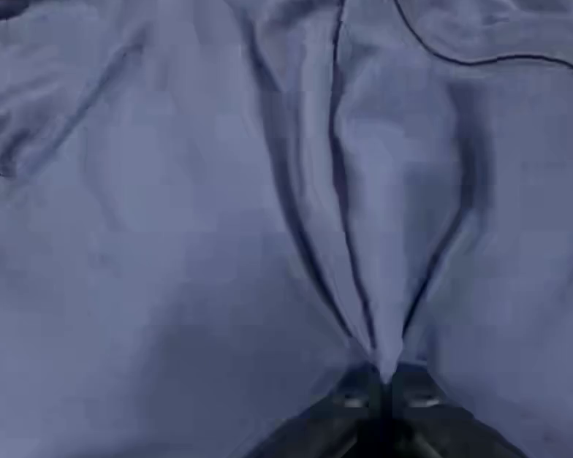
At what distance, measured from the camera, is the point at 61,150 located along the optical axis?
0.15 metres

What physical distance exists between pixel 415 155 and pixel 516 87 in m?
0.04

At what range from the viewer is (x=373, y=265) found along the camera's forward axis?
0.369 ft

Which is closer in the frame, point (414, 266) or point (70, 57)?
point (414, 266)

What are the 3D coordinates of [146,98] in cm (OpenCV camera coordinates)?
(-5.4, -4.7, 14.7)

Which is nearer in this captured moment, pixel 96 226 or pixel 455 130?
pixel 455 130

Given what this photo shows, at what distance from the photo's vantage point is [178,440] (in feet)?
0.40

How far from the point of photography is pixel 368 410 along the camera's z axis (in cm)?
8.8

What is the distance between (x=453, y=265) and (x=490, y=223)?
1.6 centimetres

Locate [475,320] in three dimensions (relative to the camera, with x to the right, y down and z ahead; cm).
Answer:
(5.2, 2.7, 10.6)

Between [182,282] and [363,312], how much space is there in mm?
57

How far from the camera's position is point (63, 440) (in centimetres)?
13.1

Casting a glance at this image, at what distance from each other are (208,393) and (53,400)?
0.215ft

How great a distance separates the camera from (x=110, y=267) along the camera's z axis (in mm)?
138

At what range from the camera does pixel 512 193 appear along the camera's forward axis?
107 millimetres

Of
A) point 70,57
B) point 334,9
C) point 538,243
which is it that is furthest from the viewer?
point 70,57

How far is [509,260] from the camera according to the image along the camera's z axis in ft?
0.35

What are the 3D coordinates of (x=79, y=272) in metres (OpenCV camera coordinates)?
(-0.075, 0.017, 0.141)

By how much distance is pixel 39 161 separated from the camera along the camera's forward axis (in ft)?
0.51

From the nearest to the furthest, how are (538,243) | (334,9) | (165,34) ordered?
(538,243) → (334,9) → (165,34)

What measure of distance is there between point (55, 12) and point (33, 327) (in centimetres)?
15.7

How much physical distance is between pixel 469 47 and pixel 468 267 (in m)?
0.07

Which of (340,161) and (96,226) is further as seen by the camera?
(96,226)
